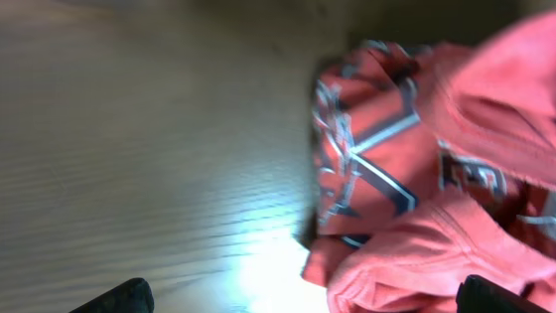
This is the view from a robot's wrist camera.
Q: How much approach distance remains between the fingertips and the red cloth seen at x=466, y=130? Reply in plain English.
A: Estimated 0.086 m.
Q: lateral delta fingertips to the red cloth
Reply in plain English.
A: 0.081 m to the right, roughly.
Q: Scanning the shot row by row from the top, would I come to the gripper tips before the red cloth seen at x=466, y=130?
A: No.
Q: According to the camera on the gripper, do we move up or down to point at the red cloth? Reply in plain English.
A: Shift up, then it points at the red cloth.
